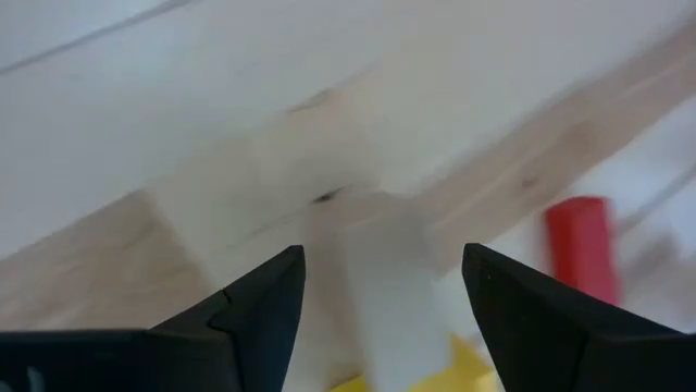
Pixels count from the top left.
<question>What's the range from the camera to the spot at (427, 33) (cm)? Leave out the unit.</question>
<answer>13.3</answer>
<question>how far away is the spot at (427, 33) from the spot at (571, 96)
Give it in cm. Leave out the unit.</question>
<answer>7.9</answer>
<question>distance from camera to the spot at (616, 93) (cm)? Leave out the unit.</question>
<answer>17.0</answer>
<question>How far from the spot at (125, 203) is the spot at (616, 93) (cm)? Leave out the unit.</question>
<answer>21.4</answer>
